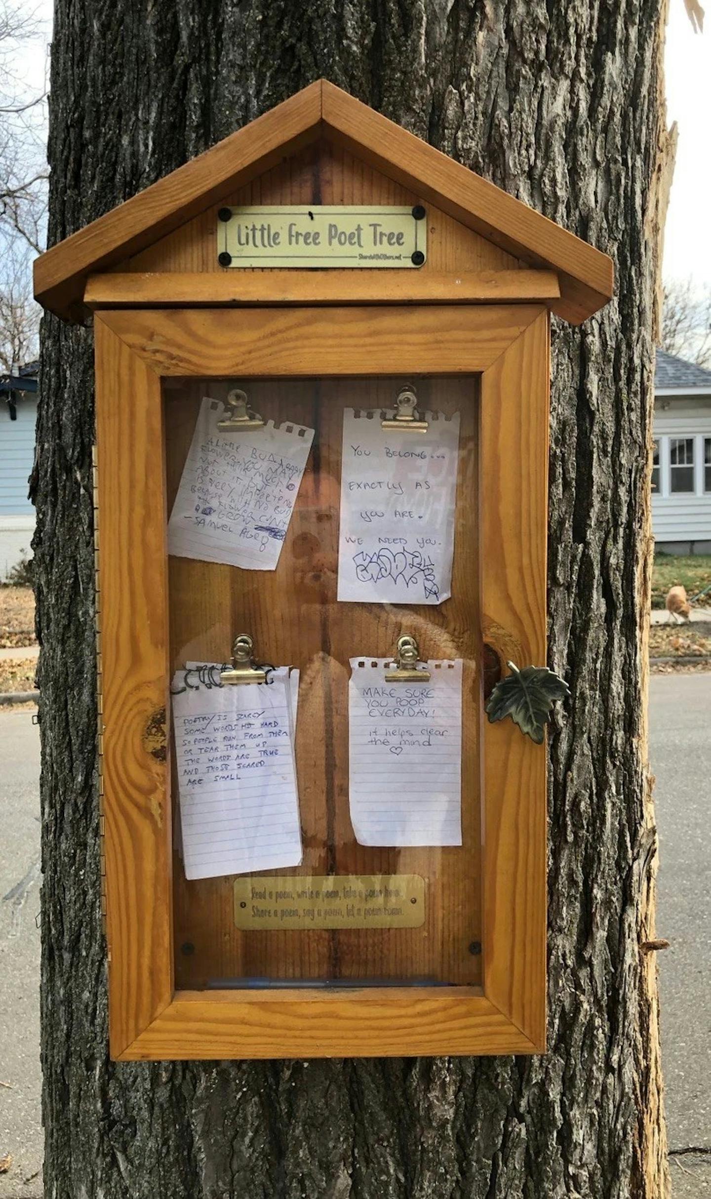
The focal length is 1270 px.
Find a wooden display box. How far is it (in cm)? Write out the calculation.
Pixel: (295, 607)
Endpoints: (324, 82), (324, 1053)
Span in the image = 1053 − 82 = 971 px
True span ≈ 61.3 cm
Distance = focal length × true span / span in the image = 1270 × 61.3 / 971 = 80.2 cm
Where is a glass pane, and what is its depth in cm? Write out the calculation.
Pixel: (323, 640)
Endpoints: (318, 381), (337, 981)
Span in the image = √((337 − 318)² + (981 − 381)²) = 600 px
True span ≈ 39.6 cm
Distance = focal length × true span / span in the image = 1270 × 39.6 / 600 = 83.8 cm
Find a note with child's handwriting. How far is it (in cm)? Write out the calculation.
Pixel: (238, 777)
Endpoints: (235, 686), (240, 873)
Span in the image = √((240 − 235)² + (873 − 686)²) = 187 px
True span ≈ 12.4 cm
Distance = focal length × true span / span in the image = 1270 × 12.4 / 187 = 84.2 cm
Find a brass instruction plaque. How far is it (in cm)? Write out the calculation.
Pixel: (329, 900)
Endpoints: (235, 903), (422, 900)
Span in the image = √((422 − 235)² + (903 − 900)²) = 187 px
True span ≈ 12.5 cm
Distance = focal length × true span / span in the image = 1270 × 12.5 / 187 = 84.9 cm
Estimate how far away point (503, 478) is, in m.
0.796
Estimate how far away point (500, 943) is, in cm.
81.3
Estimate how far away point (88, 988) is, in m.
0.964
